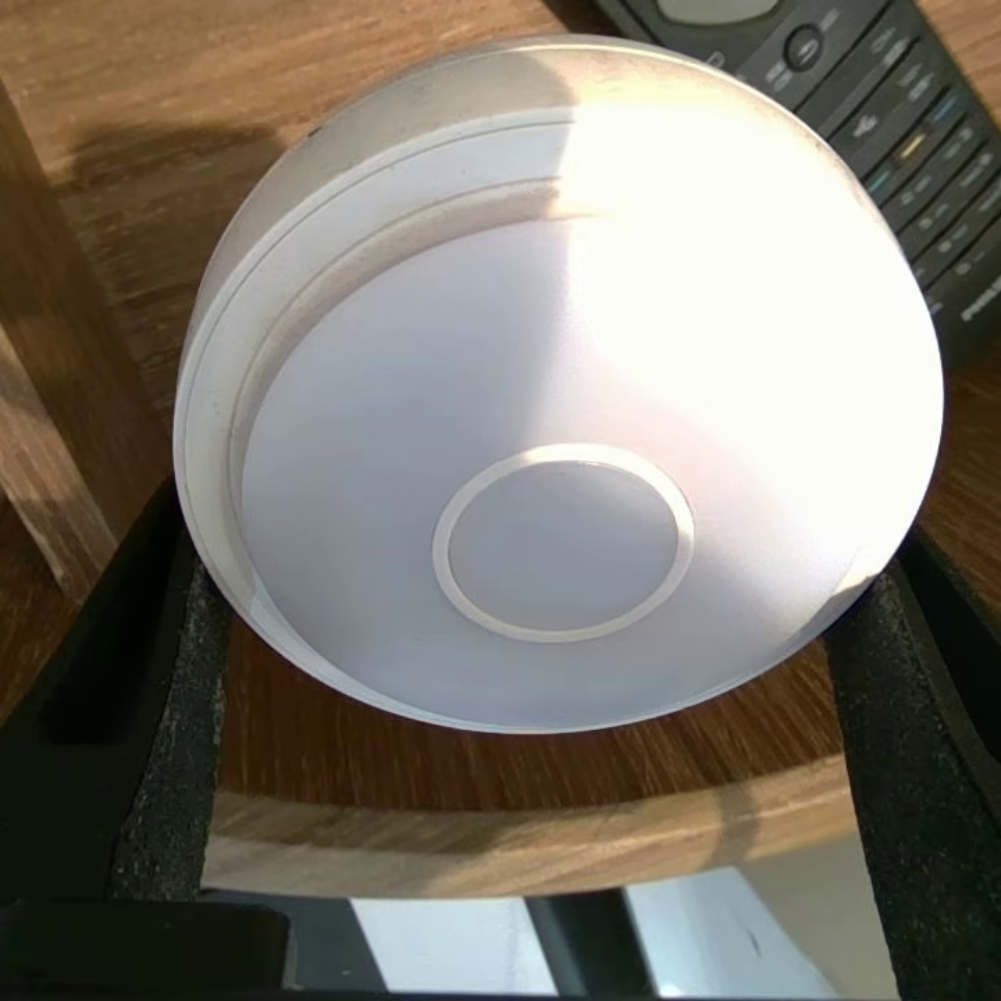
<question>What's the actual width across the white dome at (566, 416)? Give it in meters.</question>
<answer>approx. 0.074 metres</answer>
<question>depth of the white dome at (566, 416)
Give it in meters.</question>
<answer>approx. 0.083 metres</answer>
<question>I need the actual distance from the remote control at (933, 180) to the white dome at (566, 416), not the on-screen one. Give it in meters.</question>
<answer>approx. 0.170 metres</answer>
